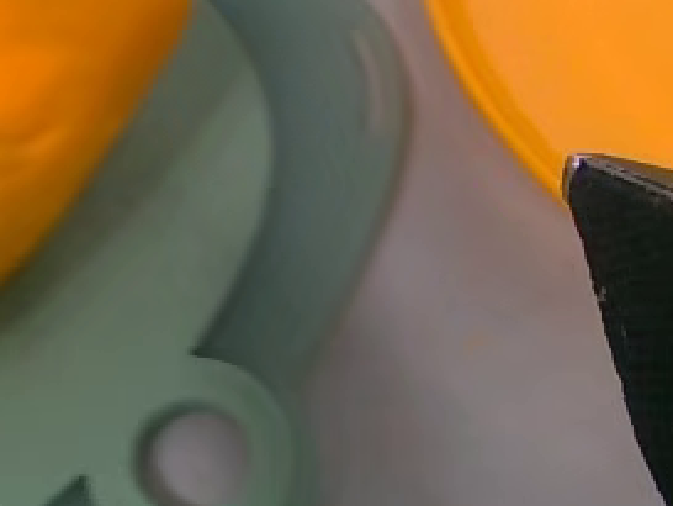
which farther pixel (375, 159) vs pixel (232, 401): pixel (375, 159)
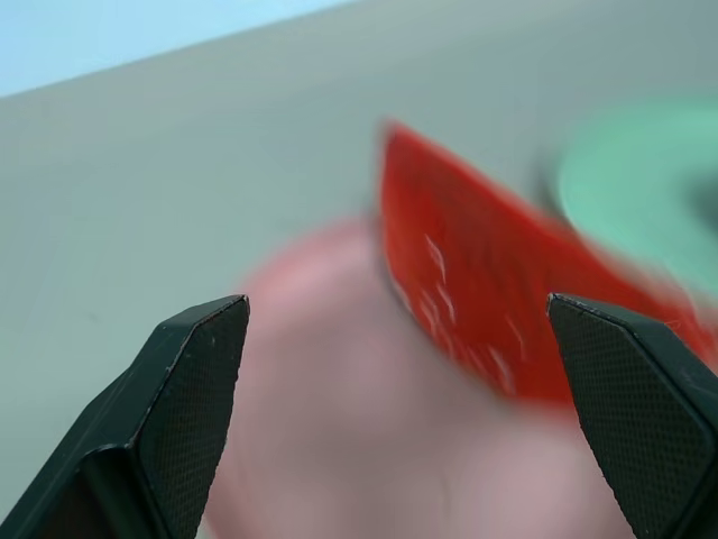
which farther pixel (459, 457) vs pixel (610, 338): pixel (459, 457)
